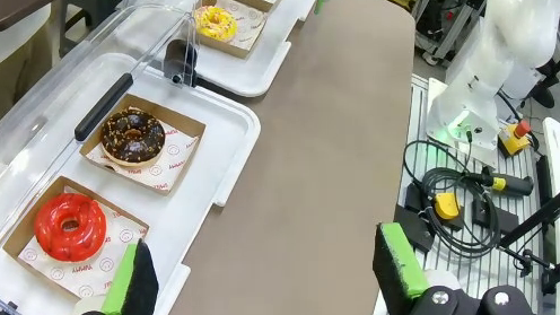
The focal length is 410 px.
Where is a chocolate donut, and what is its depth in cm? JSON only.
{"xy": [133, 136], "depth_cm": 57.1}
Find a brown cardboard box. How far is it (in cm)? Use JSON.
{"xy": [252, 0], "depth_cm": 85.6}
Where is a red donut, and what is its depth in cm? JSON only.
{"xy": [63, 241], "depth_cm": 45.6}
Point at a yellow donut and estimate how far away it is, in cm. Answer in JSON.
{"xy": [217, 23], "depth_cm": 78.0}
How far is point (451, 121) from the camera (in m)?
0.923
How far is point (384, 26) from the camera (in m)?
0.944
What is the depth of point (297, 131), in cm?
68.1
